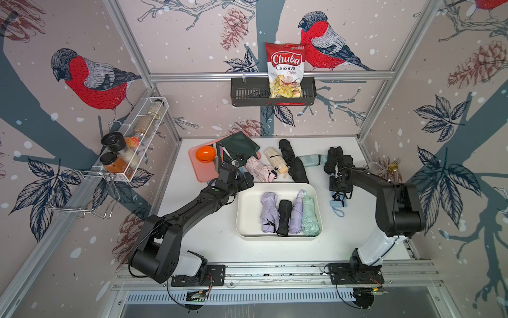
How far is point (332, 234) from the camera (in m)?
0.869
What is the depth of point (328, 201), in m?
0.938
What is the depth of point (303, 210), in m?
0.863
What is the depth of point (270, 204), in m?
0.886
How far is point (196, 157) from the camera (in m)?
1.068
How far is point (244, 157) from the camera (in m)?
1.121
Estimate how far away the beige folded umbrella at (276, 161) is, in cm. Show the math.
True span ≈ 18.3 cm
Opposite edges: (266, 149), (286, 173)
Span in the image = sqrt((286 - 266)^2 + (173 - 149)^2) = 31 px
Focal length ≈ 190 px
Distance = focal length * true span / span in the image = 190 * 18.3 / 31 = 112.2 cm
